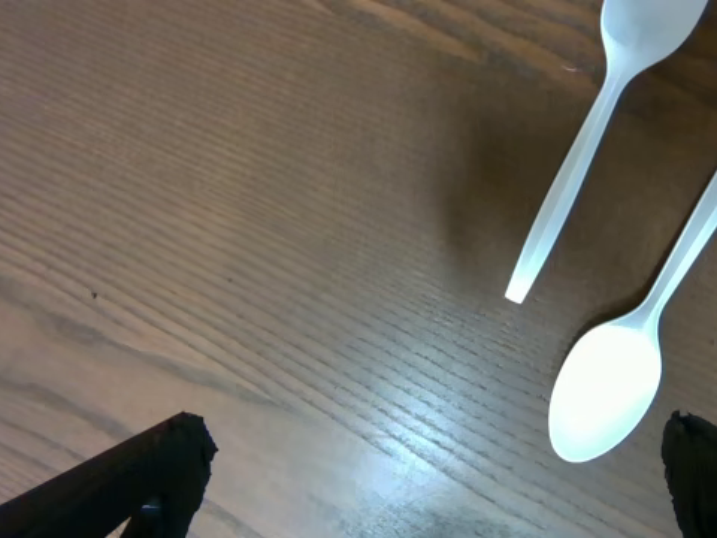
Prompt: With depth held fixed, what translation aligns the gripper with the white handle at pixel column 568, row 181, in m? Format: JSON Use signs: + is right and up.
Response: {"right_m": 0.059, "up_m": 0.015}

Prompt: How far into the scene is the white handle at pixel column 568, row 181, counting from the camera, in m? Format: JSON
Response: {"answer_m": 0.206}

